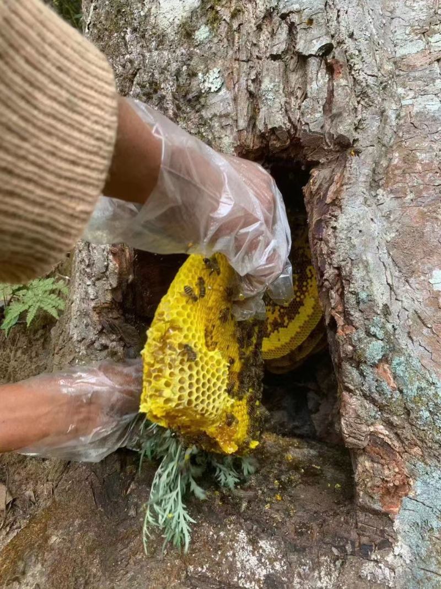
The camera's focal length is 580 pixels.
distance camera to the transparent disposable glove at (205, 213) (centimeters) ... 45.7
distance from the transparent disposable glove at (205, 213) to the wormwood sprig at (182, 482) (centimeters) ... 24.9
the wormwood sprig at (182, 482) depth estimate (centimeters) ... 53.5
